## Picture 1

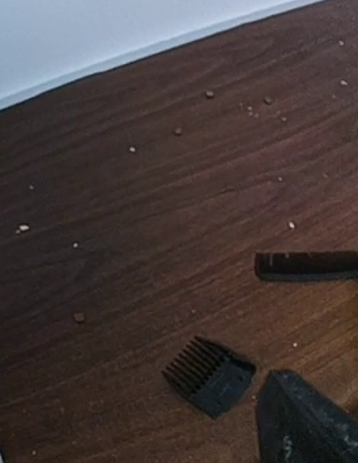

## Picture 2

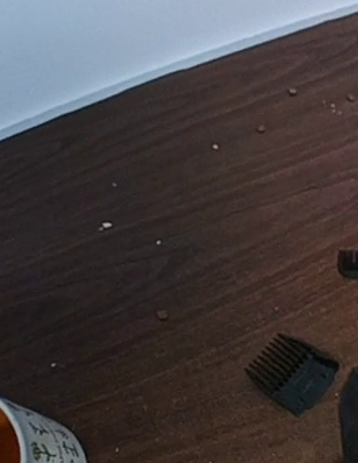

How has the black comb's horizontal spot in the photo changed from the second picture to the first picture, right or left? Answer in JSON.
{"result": "left"}

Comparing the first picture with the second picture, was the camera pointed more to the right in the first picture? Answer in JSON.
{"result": "yes"}

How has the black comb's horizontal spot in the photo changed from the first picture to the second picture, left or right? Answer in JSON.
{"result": "right"}

